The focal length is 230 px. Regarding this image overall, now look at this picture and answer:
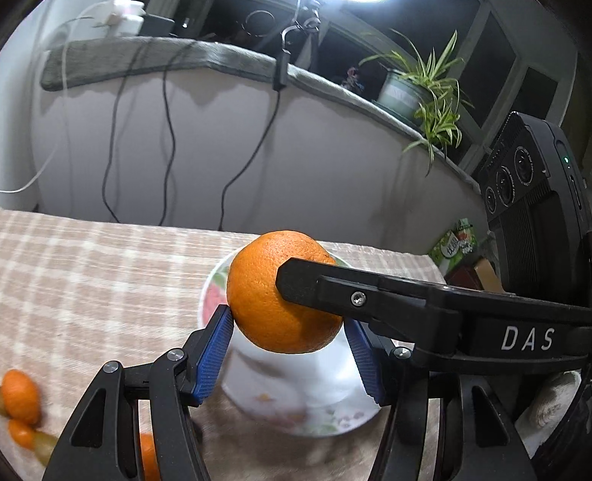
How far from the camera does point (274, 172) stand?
42.0 cm

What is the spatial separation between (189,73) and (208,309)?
12.69 inches

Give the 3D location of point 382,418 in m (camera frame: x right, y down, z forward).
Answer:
(0.082, 0.163, 0.159)

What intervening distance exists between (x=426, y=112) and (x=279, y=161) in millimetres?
282

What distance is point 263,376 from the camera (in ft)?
0.489

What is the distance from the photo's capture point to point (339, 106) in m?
0.350

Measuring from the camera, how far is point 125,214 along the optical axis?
37.3 cm

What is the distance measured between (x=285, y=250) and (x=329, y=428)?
0.121 m

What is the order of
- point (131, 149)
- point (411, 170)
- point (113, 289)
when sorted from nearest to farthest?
1. point (113, 289)
2. point (131, 149)
3. point (411, 170)

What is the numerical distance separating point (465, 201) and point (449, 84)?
0.415m

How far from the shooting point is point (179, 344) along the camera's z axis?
0.486 ft

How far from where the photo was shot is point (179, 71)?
0.240 meters

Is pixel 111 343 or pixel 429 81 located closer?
pixel 111 343

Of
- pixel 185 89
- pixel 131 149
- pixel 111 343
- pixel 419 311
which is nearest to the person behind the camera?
pixel 419 311

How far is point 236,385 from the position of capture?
0.120m

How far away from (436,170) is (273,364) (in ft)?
1.933

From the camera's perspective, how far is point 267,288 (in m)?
0.104

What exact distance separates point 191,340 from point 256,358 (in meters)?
0.093

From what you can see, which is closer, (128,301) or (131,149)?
(128,301)

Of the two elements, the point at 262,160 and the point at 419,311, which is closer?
the point at 419,311

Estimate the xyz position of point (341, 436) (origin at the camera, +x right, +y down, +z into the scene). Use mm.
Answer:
(39, 158, 137)

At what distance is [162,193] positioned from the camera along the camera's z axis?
37.7 centimetres

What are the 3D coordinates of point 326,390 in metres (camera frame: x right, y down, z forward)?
(0.026, 0.119, 0.158)
